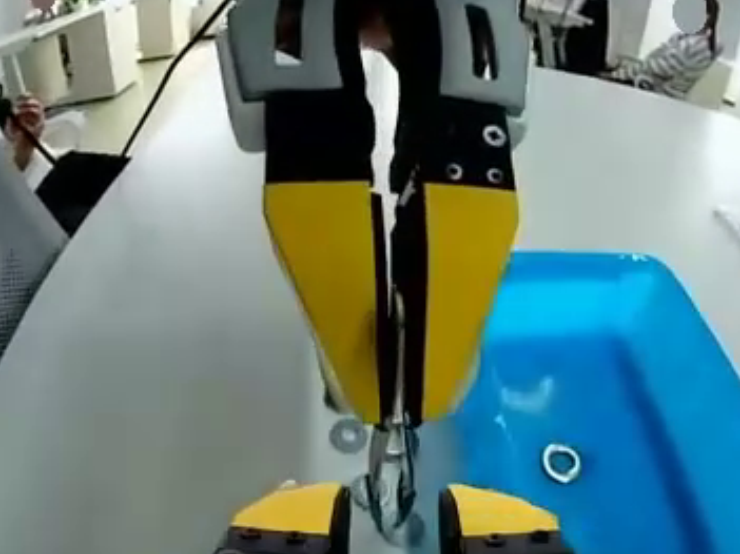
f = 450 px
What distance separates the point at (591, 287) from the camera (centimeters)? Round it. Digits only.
20

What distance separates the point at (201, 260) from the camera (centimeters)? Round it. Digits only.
26

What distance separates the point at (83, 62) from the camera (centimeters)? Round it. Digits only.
255

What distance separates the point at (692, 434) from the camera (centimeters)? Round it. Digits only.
16

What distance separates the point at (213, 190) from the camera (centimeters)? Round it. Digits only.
32

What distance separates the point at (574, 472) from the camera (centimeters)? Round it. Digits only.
16

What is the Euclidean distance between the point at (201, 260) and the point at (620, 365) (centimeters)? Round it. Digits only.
25

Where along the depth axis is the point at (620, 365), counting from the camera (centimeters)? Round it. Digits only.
21

